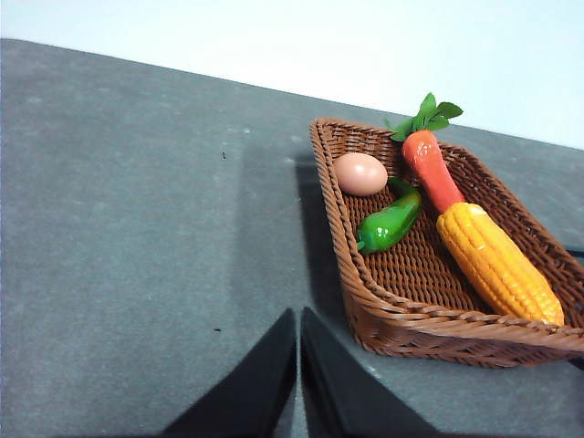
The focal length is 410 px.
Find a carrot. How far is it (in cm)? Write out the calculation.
Location: (433, 169)
Opposite edges: (418, 177), (445, 164)
Span in the image = sqrt((445 - 418)^2 + (177 - 164)^2) = 30 px
Actual span: about 3.0 cm
Distance from the camera = focal length * actual span / span in the image = 410 * 3.0 / 30 = 41.0 cm
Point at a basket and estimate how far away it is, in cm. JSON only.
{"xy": [410, 325], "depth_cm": 22.1}
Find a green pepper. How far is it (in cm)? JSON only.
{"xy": [391, 224], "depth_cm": 34.2}
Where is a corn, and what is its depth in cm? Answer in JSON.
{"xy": [497, 261], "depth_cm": 31.5}
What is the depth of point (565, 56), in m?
0.75
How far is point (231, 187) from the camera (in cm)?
41.1
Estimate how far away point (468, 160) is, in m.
0.47
